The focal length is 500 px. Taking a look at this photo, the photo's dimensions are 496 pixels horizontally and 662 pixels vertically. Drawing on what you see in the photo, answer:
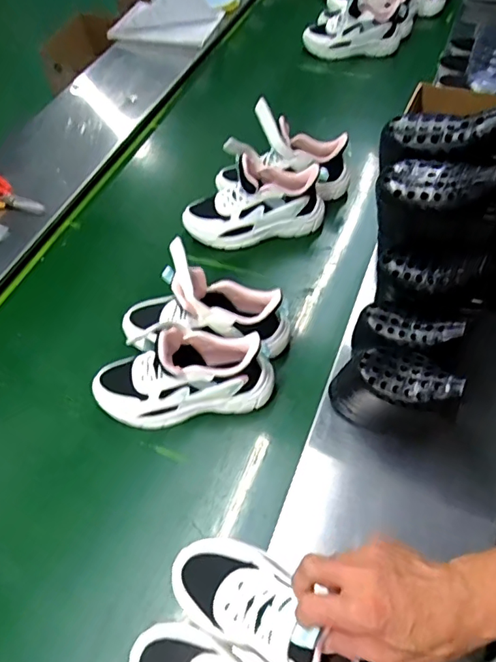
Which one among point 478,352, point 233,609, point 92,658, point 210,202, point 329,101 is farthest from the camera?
point 329,101

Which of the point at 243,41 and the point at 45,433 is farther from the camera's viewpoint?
the point at 243,41

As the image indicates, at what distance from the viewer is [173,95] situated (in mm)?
1158

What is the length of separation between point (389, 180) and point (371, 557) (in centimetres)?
43.2

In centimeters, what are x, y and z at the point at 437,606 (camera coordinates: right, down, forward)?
(14.1, 20.5, 37.1)

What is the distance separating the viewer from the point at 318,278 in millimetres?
834

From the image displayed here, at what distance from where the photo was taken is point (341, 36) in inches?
45.53

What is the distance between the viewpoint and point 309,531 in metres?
0.61

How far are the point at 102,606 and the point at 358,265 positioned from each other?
560mm

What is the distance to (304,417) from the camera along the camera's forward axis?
69.8 centimetres

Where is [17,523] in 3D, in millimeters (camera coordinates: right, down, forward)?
(-273, 229, 592)

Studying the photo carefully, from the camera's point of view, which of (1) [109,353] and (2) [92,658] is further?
(1) [109,353]

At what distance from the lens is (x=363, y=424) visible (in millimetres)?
626

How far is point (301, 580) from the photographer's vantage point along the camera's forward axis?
1.370 feet

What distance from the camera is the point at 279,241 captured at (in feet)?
2.86

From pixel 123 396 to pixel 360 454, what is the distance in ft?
1.04

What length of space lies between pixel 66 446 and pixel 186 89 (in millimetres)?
883

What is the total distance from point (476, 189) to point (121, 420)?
1.735ft

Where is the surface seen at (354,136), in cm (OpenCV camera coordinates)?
(25.0, -45.6, 116.7)

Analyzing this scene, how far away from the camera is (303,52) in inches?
46.92

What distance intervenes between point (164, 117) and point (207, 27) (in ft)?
1.07

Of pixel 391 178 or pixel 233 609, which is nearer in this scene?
pixel 233 609

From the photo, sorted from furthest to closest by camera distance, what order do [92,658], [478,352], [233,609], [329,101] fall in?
[329,101], [478,352], [92,658], [233,609]
